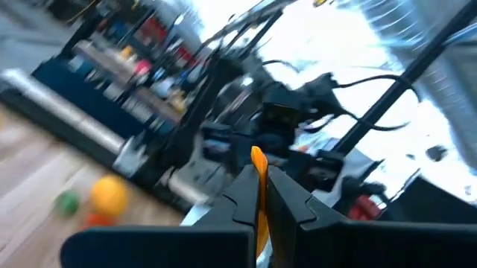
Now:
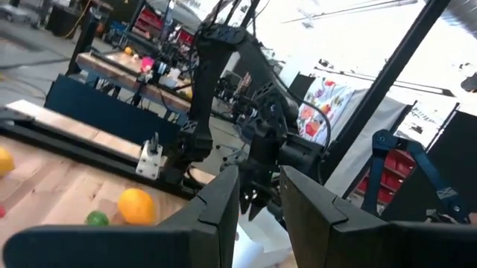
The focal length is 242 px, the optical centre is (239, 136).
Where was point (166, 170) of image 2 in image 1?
[145, 169]
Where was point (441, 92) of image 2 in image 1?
[406, 155]
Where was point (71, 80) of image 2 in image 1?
[60, 65]
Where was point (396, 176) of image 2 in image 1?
hidden
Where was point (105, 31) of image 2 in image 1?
[106, 27]
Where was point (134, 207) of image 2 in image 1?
[108, 194]
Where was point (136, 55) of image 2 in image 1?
[133, 57]
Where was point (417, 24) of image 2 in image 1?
[391, 89]
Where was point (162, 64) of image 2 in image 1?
[158, 71]
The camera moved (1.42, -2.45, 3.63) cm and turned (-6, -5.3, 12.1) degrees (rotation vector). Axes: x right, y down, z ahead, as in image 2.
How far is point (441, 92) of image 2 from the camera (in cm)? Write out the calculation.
In image 1: (406, 155)
Lens distortion: small
Corrected for the turn = (406, 155) rotated by (6, 5.3, -12.1) degrees = (440, 90)
Disparity in y = 90 - 92 = -2 px, too small to triangulate
Depth by eye: about 315.0 cm
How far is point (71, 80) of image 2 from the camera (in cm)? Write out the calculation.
In image 1: (60, 65)
Lens distortion: small
Corrected for the turn = (60, 65) rotated by (6, 5.3, -12.1) degrees = (75, 78)
Disparity in x = 75 - 71 = 4 px, too small to triangulate
Depth by eye: about 132.3 cm
